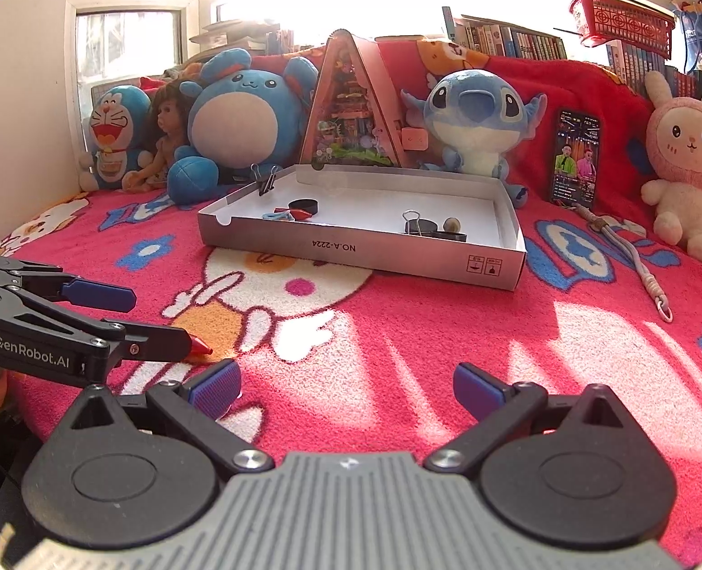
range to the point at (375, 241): 263 mm.
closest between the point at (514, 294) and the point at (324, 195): The point at (514, 294).
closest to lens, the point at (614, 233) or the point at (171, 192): The point at (614, 233).
